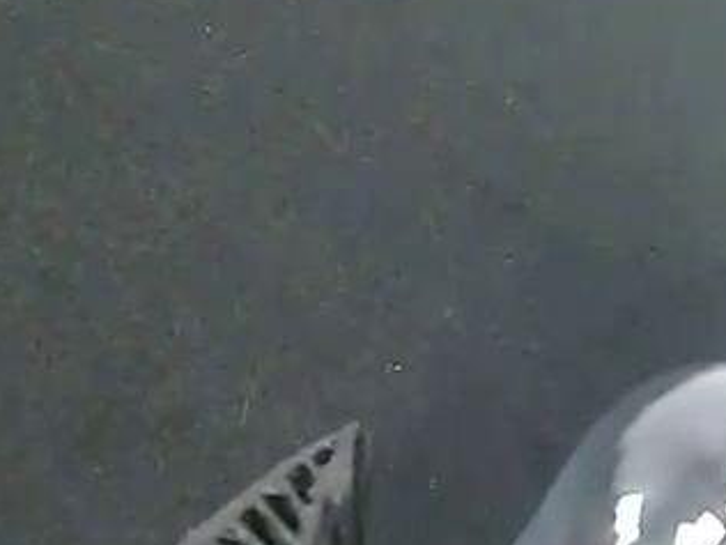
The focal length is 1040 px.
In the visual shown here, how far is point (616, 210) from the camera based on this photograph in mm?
231

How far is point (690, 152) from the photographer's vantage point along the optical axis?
0.797 ft

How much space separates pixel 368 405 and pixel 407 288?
2.8 centimetres

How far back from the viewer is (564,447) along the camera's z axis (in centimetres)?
19.6

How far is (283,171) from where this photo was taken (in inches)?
8.96

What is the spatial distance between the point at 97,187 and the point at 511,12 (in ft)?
0.36

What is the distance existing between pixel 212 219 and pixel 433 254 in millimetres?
45

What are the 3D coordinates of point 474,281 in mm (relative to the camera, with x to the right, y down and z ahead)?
(23, 2, 216)

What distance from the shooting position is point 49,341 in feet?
0.66

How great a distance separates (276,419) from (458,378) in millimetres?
36

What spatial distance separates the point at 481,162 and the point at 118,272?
82 millimetres

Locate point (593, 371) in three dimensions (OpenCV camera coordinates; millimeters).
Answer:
(46, 20, 206)

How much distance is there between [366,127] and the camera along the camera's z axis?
23.7 cm

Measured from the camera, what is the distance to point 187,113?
0.769ft

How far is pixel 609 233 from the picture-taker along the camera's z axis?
0.23 meters

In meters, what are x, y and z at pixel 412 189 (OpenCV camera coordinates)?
(0.011, -0.018, 0.228)

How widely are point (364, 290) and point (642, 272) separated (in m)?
0.06

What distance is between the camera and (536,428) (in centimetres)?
19.8
